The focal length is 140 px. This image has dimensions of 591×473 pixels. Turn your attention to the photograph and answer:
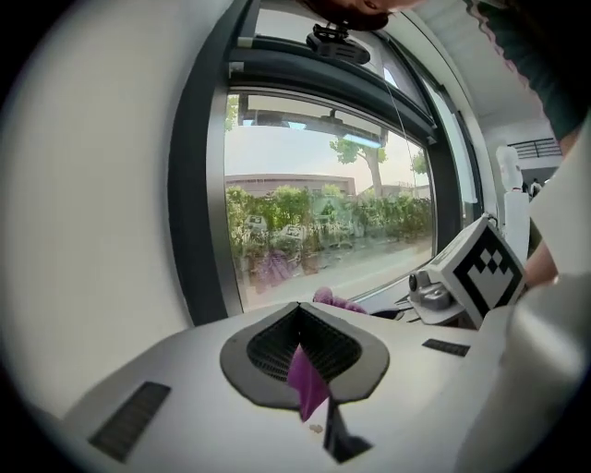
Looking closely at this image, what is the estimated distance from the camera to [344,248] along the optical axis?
0.363 m

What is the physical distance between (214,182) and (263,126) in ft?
0.726

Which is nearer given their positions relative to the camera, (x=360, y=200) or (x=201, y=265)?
(x=201, y=265)

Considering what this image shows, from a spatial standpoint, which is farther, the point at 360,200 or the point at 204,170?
the point at 360,200

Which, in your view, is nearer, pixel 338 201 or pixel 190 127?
pixel 190 127

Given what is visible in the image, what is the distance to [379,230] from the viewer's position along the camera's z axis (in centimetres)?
40.4

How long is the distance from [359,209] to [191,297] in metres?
0.411

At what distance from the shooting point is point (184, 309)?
0.366 ft

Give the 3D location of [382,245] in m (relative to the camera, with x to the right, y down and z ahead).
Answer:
(0.282, 0.032, 0.414)

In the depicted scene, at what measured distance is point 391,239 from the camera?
0.428m

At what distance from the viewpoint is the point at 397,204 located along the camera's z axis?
1.422ft

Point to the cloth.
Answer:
[308,381]

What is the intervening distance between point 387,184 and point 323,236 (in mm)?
309

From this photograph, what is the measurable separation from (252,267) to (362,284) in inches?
12.64

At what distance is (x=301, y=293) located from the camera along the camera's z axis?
1.078ft

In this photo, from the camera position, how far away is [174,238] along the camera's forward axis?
0.372 feet

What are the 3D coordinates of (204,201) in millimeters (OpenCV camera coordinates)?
(-91, -33, 122)

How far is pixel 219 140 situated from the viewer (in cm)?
17.2
